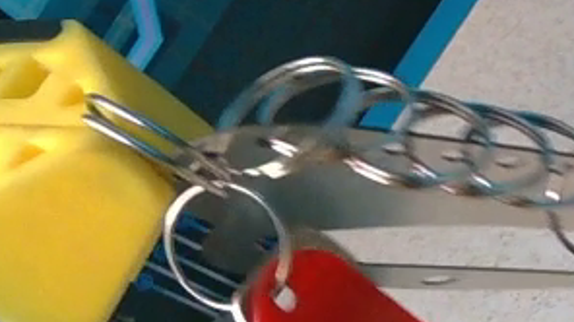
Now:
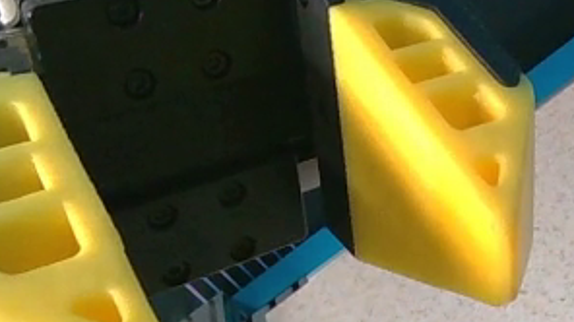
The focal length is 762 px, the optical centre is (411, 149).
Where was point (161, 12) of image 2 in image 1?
moved
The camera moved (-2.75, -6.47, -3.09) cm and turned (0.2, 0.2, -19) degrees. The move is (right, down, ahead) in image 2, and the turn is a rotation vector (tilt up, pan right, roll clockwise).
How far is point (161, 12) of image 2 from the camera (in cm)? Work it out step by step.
Same point in image 1: it moved, so can't triangulate
Depth by eye ~ 14.8 cm
